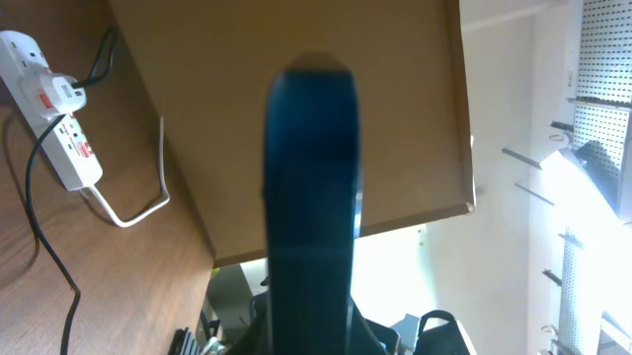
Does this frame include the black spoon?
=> no
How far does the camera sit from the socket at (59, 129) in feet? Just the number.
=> 1.4
